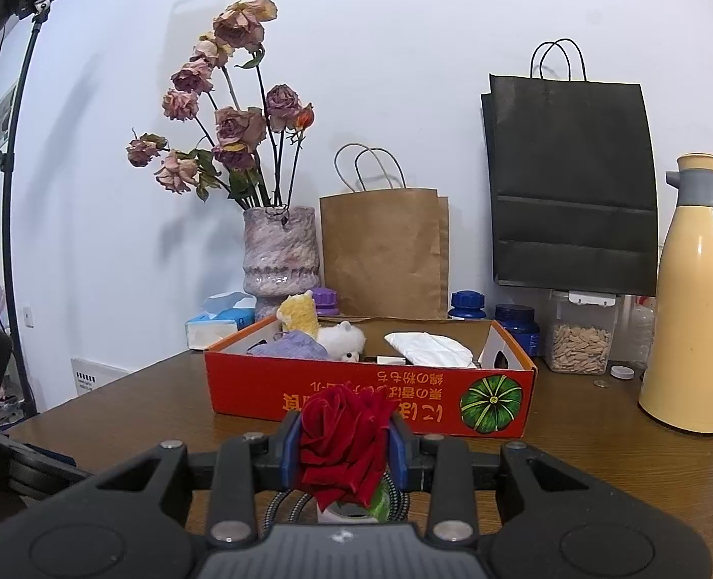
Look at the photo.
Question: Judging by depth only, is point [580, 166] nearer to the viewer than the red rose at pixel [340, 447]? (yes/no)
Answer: no

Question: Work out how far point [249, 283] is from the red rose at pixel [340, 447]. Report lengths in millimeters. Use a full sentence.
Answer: distance from point [249, 283] to the red rose at pixel [340, 447] is roughly 521 millimetres

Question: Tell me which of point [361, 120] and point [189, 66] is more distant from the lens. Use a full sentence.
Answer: Between point [361, 120] and point [189, 66], the greater distance from the camera belongs to point [361, 120].

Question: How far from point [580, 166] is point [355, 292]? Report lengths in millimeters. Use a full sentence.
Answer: From point [355, 292] to point [580, 166] it is 403 millimetres.

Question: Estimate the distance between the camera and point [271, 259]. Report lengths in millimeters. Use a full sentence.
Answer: From where the picture was taken, point [271, 259] is about 586 millimetres away.

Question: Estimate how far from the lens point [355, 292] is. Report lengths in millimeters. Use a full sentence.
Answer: The camera's distance to point [355, 292] comes out to 610 millimetres.

